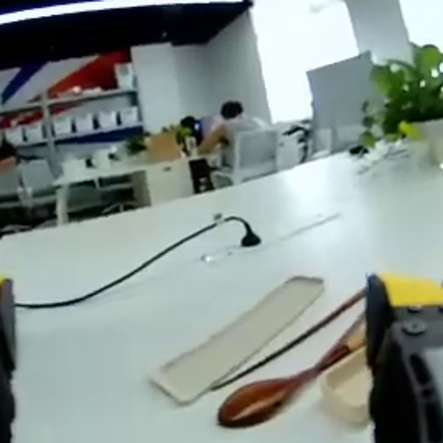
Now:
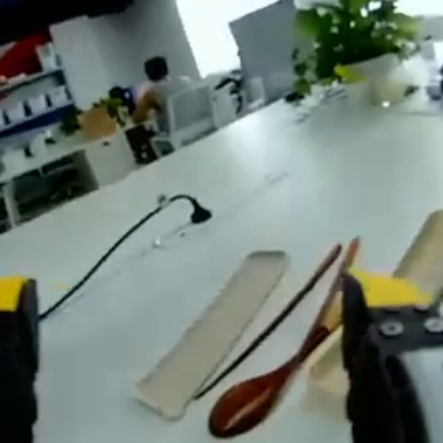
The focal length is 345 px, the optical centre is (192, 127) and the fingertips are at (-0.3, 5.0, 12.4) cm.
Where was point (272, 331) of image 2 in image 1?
[298, 343]
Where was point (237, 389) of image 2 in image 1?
[251, 387]
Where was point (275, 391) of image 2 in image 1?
[288, 393]
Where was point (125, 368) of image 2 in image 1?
[149, 355]
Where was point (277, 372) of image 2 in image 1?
[293, 378]
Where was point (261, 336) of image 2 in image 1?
[286, 346]
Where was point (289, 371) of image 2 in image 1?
[304, 378]
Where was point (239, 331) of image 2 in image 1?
[266, 340]
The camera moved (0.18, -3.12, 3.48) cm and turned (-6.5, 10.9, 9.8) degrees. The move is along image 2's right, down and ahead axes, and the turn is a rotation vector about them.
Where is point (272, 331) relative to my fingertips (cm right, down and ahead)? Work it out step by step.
Same point in image 1: (298, 343)
Lens distortion: significant, but it mostly cancels in the depth
With the camera's turn undone = (298, 343) rotated by (6.5, -10.9, -9.8) degrees = (254, 271)
Parallax in y = 271 − 331 = -60 px
Pixels from centre = 271 − 127 = 144 px
Depth = (focal length × move down − pixels from centre × move ahead) / parallax = (345 × (-3.12) − 144 × 3.48) / (-60) = (-1076.4 − 501.12) / (-60) = -1577.52 / (-60) = 26.3 cm
Right of the camera ≈ 7.1 cm
Down from the camera ≈ 18.2 cm
From the fingertips = (right, down, depth) − fingertips = (7.1, 18.2, 26.3) − (-0.3, 5.0, 12.4) = (7.4, 13.2, 13.9) cm
Between the fingers? no
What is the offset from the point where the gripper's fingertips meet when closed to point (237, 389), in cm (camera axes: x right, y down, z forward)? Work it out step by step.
Same point in image 1: (251, 387)
Lens distortion: too large to triangulate
Depth by eye ≈ 20.6 cm
Right of the camera ≈ 3.4 cm
Down from the camera ≈ 20.0 cm
From the fingertips = (right, down, depth) − fingertips = (3.4, 20.0, 20.6) − (-0.3, 5.0, 12.4) = (3.7, 15.0, 8.2) cm
Between the fingers? no
